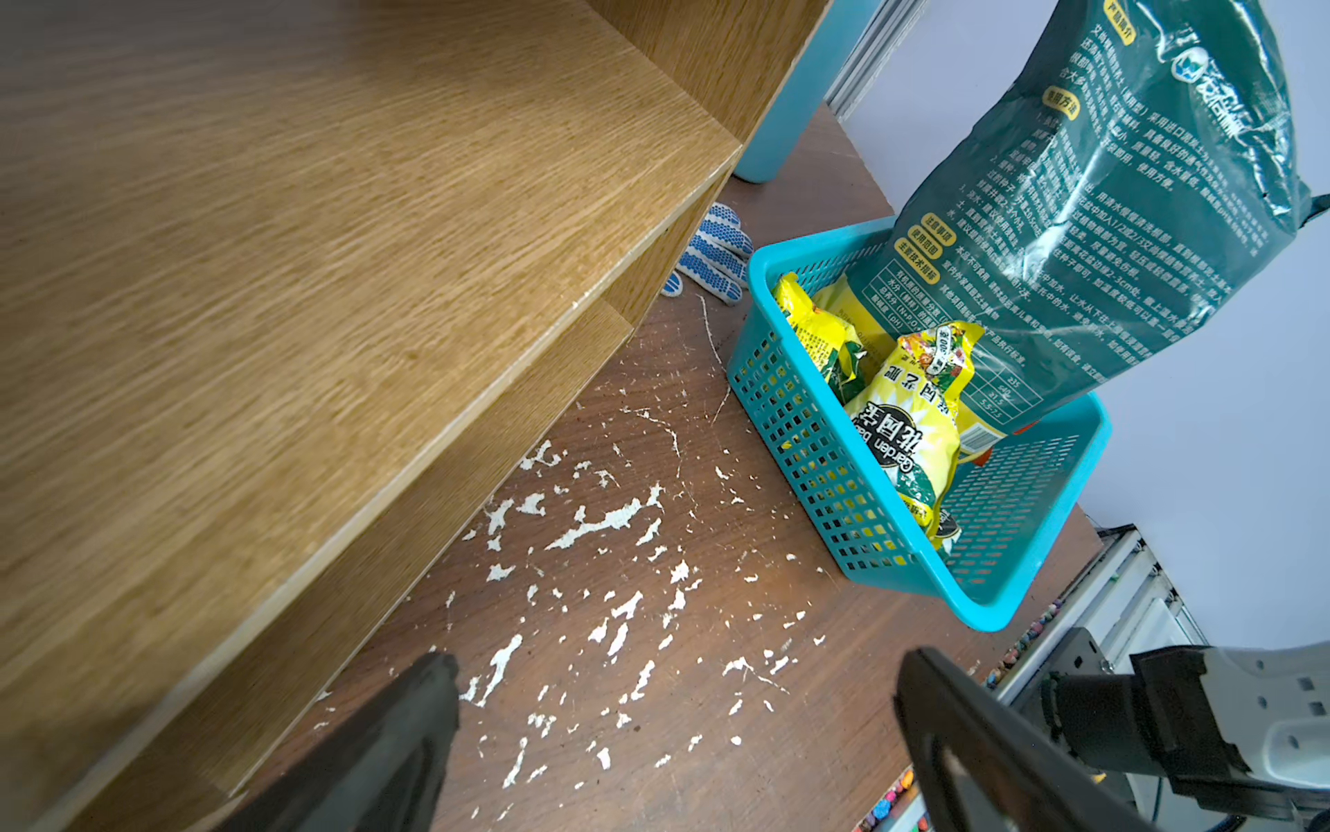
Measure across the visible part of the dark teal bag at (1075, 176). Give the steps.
Real span: about 18.8 cm
Edge pixels: (1012, 85), (1185, 334)
Span in the image = sqrt((1185 - 1012)^2 + (334 - 85)^2) = 303 px
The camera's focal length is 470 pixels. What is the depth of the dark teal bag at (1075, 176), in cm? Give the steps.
Distance from the camera = focal length * real span / span in the image = 470 * 18.8 / 303 = 29.2 cm
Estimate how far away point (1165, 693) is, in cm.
31.6
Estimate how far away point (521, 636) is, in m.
0.257
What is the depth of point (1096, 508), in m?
0.625
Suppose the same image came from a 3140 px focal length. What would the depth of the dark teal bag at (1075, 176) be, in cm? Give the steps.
Distance from the camera = focal length * real span / span in the image = 3140 * 18.8 / 303 = 194.8 cm
